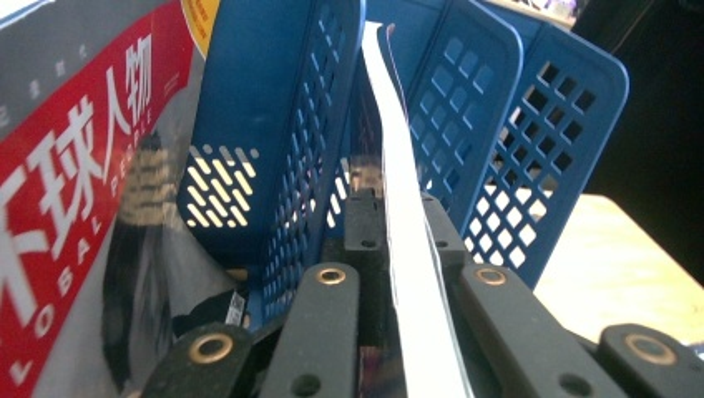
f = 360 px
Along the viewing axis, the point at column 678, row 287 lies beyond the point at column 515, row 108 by 286 mm.
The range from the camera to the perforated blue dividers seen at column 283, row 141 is 262 mm.
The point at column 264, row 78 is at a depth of 227 mm.
